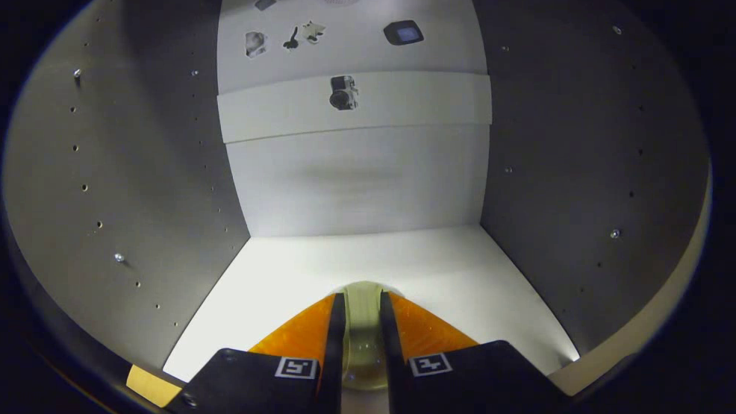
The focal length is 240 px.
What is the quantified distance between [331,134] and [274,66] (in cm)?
12.9

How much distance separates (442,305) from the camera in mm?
216

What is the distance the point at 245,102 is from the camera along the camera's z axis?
256mm

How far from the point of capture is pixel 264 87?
0.818ft

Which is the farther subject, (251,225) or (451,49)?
(251,225)

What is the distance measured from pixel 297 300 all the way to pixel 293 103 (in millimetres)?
259

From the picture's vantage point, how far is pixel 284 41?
0.728ft

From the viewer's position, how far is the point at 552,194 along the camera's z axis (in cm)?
18.1

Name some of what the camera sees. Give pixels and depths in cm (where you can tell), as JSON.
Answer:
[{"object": "back panel", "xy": [354, 183], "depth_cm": 31.4}, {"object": "side walls", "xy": [571, 153]}, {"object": "cabinet floor", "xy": [295, 272], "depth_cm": 27.3}]

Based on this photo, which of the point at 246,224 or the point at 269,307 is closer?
the point at 269,307

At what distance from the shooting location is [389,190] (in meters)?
0.32

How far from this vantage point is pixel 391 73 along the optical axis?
0.25 metres

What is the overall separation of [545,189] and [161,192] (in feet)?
1.20

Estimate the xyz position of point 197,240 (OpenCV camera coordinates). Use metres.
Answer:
(-0.188, 0.046, 0.222)

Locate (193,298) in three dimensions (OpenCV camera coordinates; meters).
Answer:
(-0.184, 0.116, 0.194)

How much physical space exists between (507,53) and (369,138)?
0.21 m

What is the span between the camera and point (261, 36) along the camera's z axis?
0.21 m
